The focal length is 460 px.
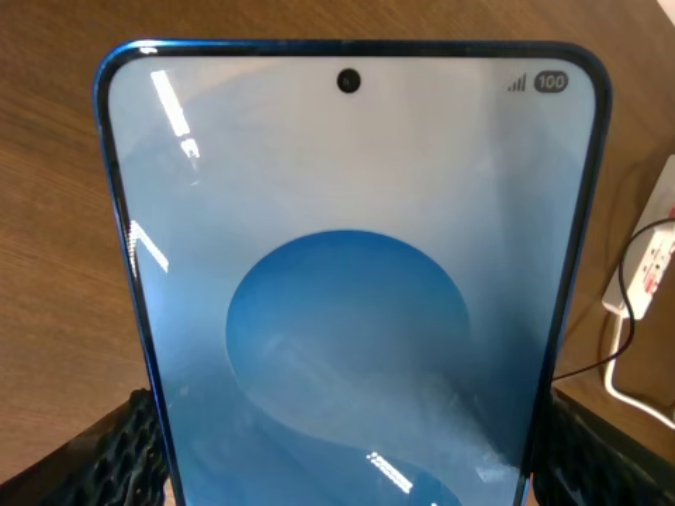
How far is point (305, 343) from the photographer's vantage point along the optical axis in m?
0.09

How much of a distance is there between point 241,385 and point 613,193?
552 millimetres

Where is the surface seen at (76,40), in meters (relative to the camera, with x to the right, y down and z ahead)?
(-0.158, -0.129, 0.280)

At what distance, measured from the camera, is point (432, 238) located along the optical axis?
0.08 m

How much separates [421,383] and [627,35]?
549mm

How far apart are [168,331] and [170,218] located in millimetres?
21

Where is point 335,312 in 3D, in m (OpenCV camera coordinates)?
(0.000, 0.011, 0.083)

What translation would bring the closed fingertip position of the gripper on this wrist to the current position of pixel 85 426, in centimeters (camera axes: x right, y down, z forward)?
(-18.0, 8.9, 23.1)

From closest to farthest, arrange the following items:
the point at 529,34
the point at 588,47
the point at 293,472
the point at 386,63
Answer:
the point at 386,63 → the point at 293,472 → the point at 529,34 → the point at 588,47

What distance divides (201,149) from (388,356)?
4.9 cm

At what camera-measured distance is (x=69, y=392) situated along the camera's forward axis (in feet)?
1.04

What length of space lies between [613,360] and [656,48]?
0.38 meters

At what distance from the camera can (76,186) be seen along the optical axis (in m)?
0.29

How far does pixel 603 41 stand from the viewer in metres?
0.46

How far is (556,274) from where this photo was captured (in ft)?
0.26

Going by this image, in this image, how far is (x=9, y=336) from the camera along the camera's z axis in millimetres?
297

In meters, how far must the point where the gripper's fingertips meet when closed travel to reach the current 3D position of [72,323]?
0.28

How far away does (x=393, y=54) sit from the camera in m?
0.07

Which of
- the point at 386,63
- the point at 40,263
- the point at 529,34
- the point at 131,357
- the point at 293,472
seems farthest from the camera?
the point at 529,34

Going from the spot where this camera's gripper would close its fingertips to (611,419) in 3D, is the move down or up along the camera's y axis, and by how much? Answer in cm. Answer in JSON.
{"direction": "down", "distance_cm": 19.4}

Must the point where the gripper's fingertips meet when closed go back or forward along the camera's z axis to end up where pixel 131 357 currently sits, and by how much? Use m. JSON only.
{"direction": "forward", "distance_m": 0.235}

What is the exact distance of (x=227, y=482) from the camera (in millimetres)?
94

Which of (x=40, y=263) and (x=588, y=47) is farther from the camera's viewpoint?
(x=588, y=47)

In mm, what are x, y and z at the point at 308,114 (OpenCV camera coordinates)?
(-5, -22, 73)

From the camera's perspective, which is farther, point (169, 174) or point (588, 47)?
point (588, 47)

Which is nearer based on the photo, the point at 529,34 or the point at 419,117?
the point at 419,117

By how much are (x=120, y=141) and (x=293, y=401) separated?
55 mm
